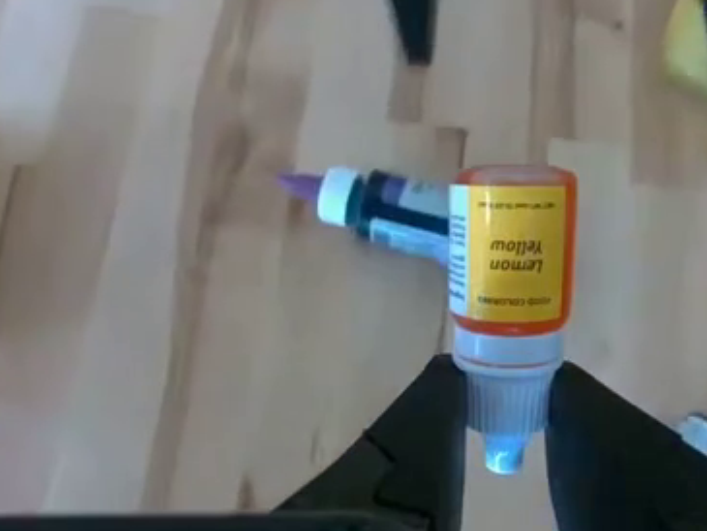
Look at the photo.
point (x=55, y=380) or the small cylindrical bottle seen at (x=510, y=276) in front: small cylindrical bottle seen at (x=510, y=276)
sensor-to-point (x=491, y=252) distance (centimetres): 8.7
point (x=78, y=117) range from camera (centimetres): 35.7
point (x=326, y=111) depth (from camera) (centimetres): 34.2
point (x=359, y=278) depth from viewpoint (centimetres): 31.6
point (x=372, y=371) distance from lens (centimetres): 30.4
point (x=657, y=349) distance from lens (centimetres): 28.9
